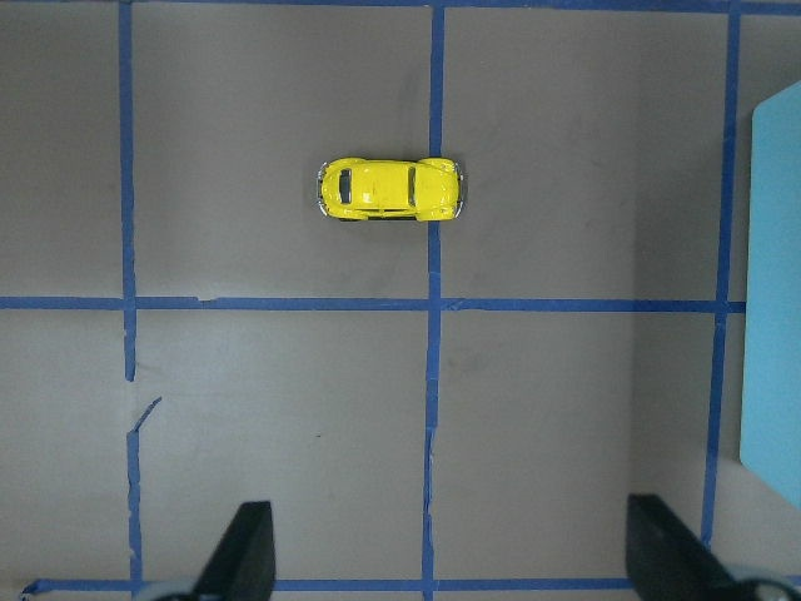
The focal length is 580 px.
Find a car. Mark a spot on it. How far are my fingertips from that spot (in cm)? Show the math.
Where the fingertips would meet: at (445, 510), depth: about 16.0 cm
Car: at (357, 188), depth: about 43.2 cm
Ahead = object depth - fingertip depth = 43.2 - 16.0 = 27.2 cm
Right of the fingertips: about -4.6 cm
Down from the fingertips: about -14.1 cm
Distance = sqrt(ahead^2 + right^2 + down^2) = sqrt(27.2^2 + (-4.6)^2 + (-14.1)^2) = 31.0 cm
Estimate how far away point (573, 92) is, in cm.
46.2
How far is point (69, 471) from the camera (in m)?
0.480
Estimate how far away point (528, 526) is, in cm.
49.2
